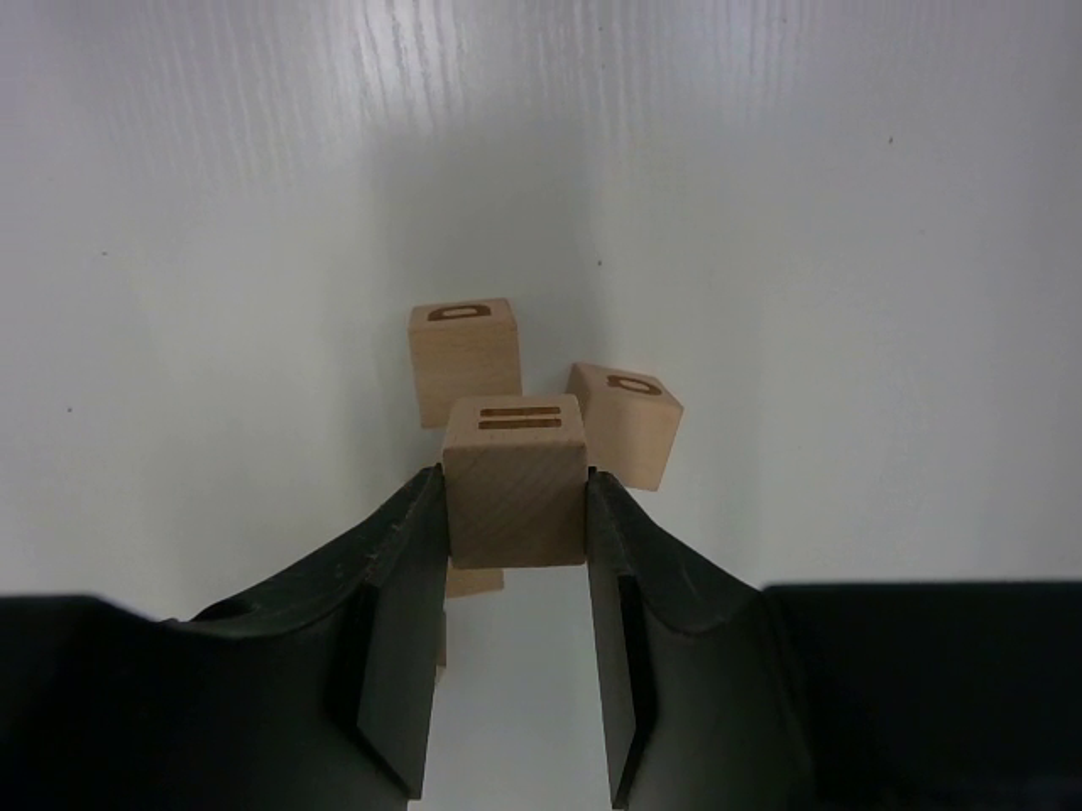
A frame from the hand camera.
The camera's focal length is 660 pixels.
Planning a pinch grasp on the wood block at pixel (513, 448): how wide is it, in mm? 29mm
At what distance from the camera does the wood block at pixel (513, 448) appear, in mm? 133mm
